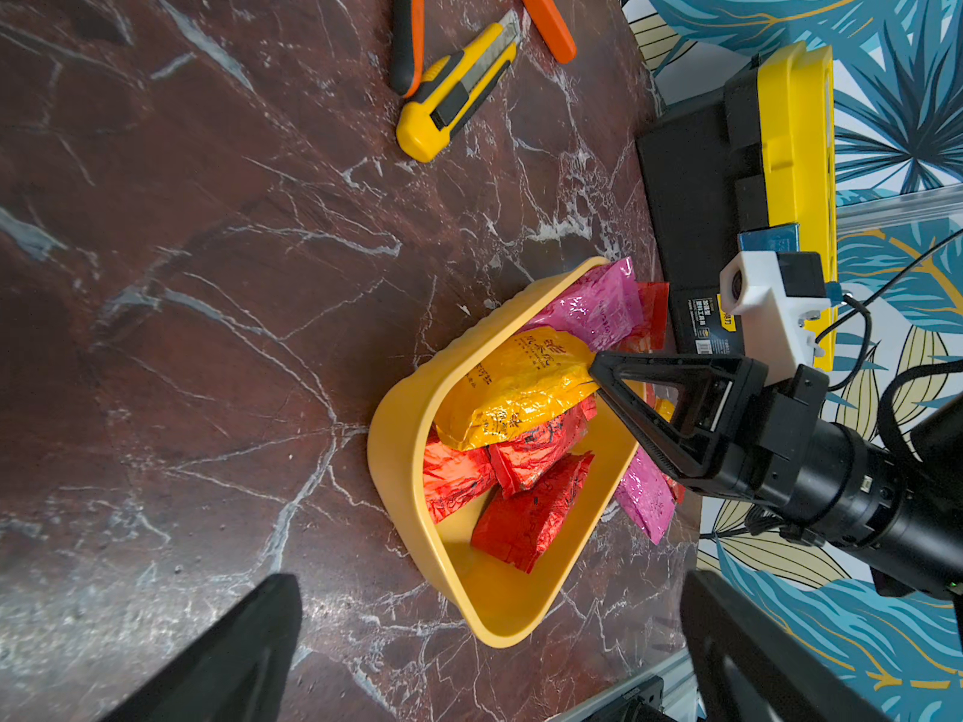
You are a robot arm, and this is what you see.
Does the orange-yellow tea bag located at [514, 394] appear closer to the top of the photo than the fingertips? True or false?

true

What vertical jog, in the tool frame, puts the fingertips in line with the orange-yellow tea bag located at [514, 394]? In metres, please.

down: 0.032 metres

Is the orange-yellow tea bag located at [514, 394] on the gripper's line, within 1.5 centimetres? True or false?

false

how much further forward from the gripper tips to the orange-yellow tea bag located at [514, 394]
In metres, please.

roughly 0.134 metres

